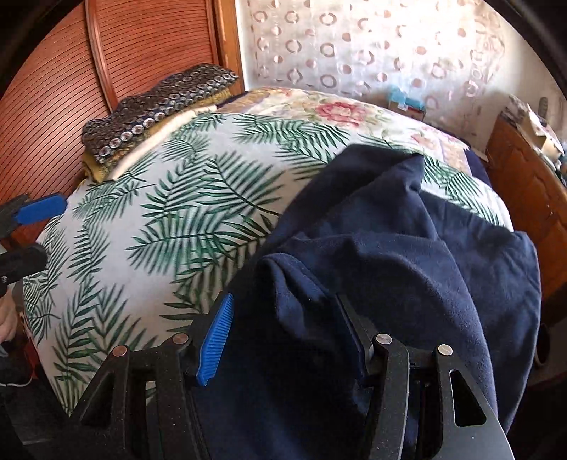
- how far away is the point at (107, 150) from the camera in this shot
A. 21.4cm
B. 35.2cm
- A
- The point at (269, 63) vs the point at (242, 217): is the first one farther from the camera?
A. No
B. Yes
- B
- Identify the one closer to the camera: the point at (306, 315) or the point at (409, 179).
A. the point at (306, 315)
B. the point at (409, 179)
- A
- Estimate the camera's range to the point at (259, 271).
A. 12.3cm
B. 21.7cm
- A
- Less than 5cm between the lens and the point at (253, 410)?
A. No
B. Yes
- A
